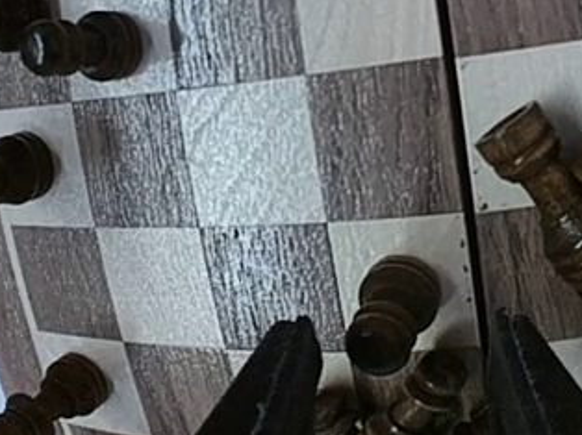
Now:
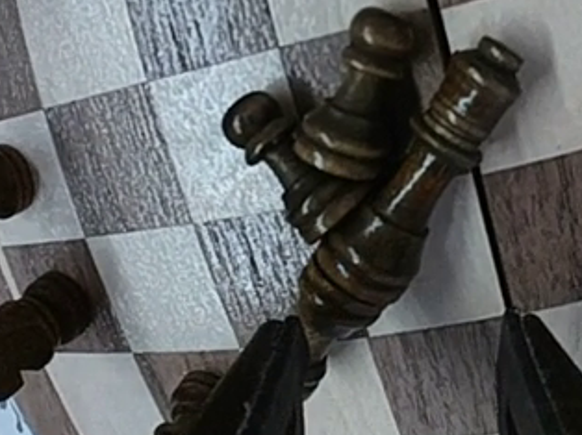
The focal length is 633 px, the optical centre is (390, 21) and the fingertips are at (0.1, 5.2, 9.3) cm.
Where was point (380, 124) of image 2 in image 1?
out of view
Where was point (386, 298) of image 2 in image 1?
out of view
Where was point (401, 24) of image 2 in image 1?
[457, 370]
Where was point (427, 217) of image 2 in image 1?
out of view
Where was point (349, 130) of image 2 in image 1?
out of view
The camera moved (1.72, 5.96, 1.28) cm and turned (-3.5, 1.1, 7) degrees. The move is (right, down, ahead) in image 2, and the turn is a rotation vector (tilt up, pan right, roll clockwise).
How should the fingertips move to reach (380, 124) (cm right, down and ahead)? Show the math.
Match in image 1: out of view, so can't triangulate
Estimated depth ≈ 10.2 cm
Right of the camera = (x - centre x) * depth / focal length = (380 - 390) * 10.2 / 633 = -0.2 cm
Down from the camera = (y - centre y) * depth / focal length = (124 - 21) * 10.2 / 633 = 1.7 cm
From the fingertips = (right, down, depth) - fingertips = (-0.2, 1.7, 10.2) - (0.1, 5.2, 9.3) = (-0.3, -3.5, 0.9) cm
Would closing now pinch that exact spot? no
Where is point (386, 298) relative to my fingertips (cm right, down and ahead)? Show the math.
Match in image 1: out of view, so can't triangulate
Estimated depth ≈ 10.2 cm
Right of the camera ≈ -0.1 cm
Down from the camera ≈ 4.8 cm
From the fingertips = (right, down, depth) - fingertips = (-0.1, 4.8, 10.2) - (0.1, 5.2, 9.3) = (-0.2, -0.4, 0.9) cm
Would closing now pinch that exact spot? maybe
